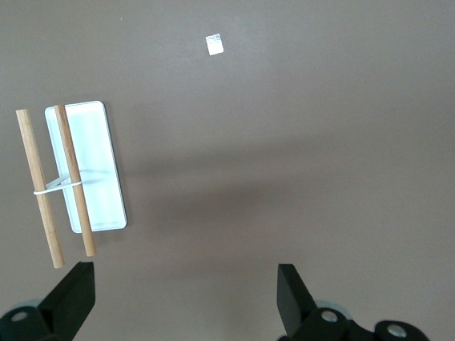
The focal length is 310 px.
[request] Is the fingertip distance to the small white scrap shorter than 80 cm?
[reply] yes
